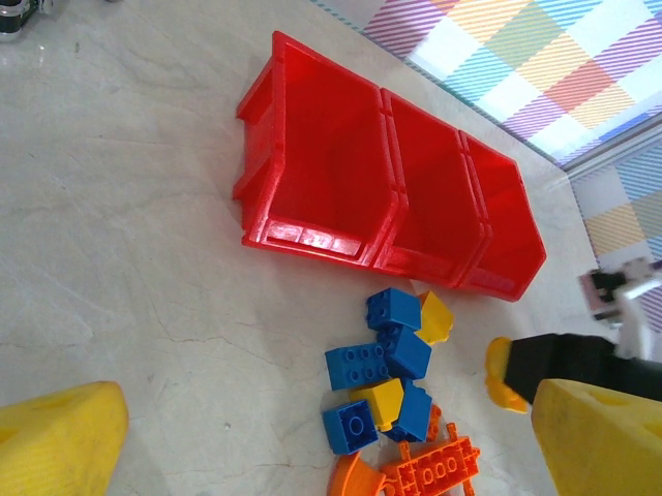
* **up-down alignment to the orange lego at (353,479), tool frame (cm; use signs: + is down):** 21
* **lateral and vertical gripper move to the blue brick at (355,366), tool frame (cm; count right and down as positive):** [2, 16]
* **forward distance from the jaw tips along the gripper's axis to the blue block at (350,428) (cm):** 14
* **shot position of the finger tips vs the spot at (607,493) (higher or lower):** higher
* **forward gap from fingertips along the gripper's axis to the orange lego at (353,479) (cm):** 12
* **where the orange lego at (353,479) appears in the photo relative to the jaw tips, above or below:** below
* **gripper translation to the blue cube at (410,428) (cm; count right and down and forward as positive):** [7, 20, 16]
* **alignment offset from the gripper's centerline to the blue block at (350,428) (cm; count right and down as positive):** [2, 18]
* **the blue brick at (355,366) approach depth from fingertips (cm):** 19
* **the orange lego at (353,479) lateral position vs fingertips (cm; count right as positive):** 2
